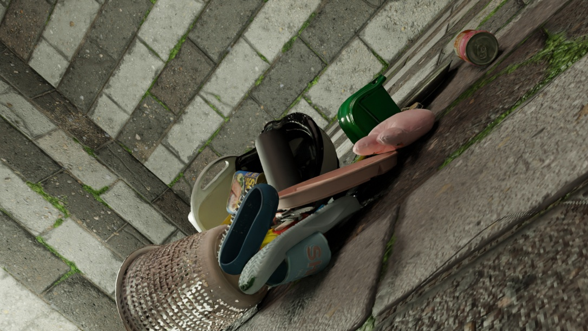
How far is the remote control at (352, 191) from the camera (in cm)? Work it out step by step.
Opposite edges: (332, 197), (376, 177)
Physical size parallel to the image plane ≈ 8.4 cm
Apparent size = √((376 − 332)² + (197 − 177)²) = 48 px
Focal length ≈ 500 px
Depth = focal length × physical size / apparent size = 500 × 8.4 / 48 = 87.5 cm
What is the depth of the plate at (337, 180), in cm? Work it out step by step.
Opposite edges: (278, 203), (397, 158)
Physical size parallel to the image plane ≈ 21.1 cm
Apparent size = √((397 − 278)² + (203 − 158)²) = 127 px
Depth = focal length × physical size / apparent size = 500 × 21.1 / 127 = 83.1 cm
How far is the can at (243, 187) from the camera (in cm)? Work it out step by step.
Opposite edges: (263, 173), (227, 211)
Physical size parallel to the image plane ≈ 11.1 cm
Apparent size = √((263 − 227)² + (211 − 173)²) = 52 px
Depth = focal length × physical size / apparent size = 500 × 11.1 / 52 = 106.7 cm
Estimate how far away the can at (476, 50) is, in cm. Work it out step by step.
Opposite edges: (453, 47), (498, 47)
Physical size parallel to the image plane ≈ 8.1 cm
Apparent size = 498 − 453 = 45 px
Depth = focal length × physical size / apparent size = 500 × 8.1 / 45 = 90.0 cm
